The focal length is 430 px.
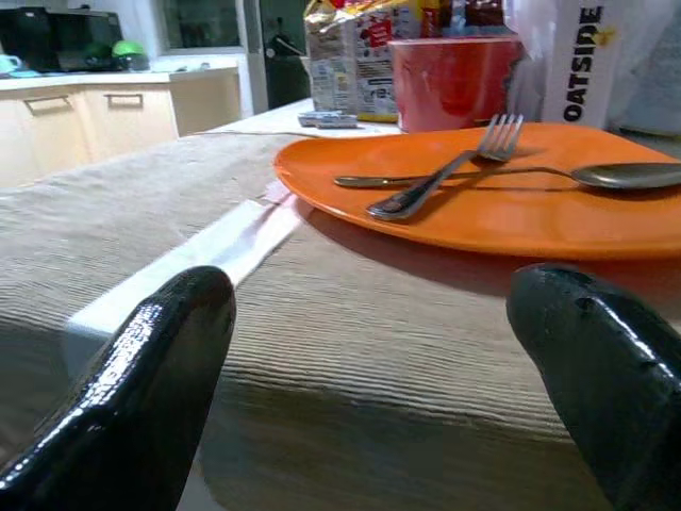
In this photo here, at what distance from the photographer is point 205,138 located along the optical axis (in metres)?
0.409

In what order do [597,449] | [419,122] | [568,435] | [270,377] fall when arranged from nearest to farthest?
[597,449], [568,435], [270,377], [419,122]

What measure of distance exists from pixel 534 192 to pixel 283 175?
0.130m

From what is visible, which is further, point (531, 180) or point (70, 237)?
point (531, 180)

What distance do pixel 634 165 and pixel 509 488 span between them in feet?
0.661

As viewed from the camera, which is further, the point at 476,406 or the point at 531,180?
the point at 531,180

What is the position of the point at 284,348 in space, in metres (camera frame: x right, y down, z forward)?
(-0.016, 0.027, 0.122)

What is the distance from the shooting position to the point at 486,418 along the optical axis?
3.86 inches

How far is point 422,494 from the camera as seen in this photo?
110mm

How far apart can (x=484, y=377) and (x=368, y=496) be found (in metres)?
0.046

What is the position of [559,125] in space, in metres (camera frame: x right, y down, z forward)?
(0.156, -0.091, 0.308)

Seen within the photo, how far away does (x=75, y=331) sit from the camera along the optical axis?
5.39 inches

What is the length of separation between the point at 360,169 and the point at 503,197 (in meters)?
0.090

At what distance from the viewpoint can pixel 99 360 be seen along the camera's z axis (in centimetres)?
6.4

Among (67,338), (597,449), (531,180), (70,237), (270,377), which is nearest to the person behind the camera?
(597,449)

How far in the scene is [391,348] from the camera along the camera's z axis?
120 millimetres

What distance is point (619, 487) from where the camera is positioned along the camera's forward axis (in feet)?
0.222

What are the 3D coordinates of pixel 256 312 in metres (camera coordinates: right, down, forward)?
(-0.027, 0.019, 0.139)

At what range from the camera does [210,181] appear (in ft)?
0.920

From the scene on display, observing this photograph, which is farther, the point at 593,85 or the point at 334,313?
the point at 593,85

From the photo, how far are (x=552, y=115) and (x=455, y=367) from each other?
302 millimetres

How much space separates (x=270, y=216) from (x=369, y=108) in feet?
1.032

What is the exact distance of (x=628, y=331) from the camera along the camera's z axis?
2.58 inches
